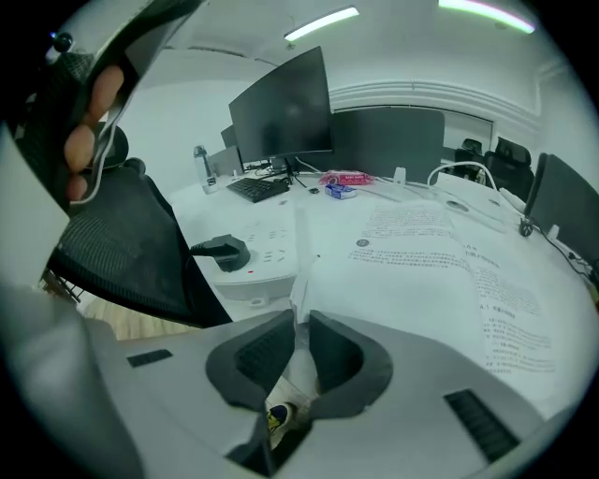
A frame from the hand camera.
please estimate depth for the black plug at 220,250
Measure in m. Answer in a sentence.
The depth of the black plug at 220,250 is 0.159 m.
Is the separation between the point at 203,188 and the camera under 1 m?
yes
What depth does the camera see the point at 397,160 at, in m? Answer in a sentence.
Measured from the camera, the point at 397,160 is 0.384 m away.
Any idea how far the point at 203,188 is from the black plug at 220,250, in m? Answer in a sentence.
As the crow flies, the point at 203,188 to the black plug at 220,250 is 0.723 m.
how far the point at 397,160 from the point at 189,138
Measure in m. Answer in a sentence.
The point at 397,160 and the point at 189,138 are 2.667 m apart.
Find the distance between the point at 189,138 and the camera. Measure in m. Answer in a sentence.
Along the camera's viewing axis, the point at 189,138 is 1.537 m out.
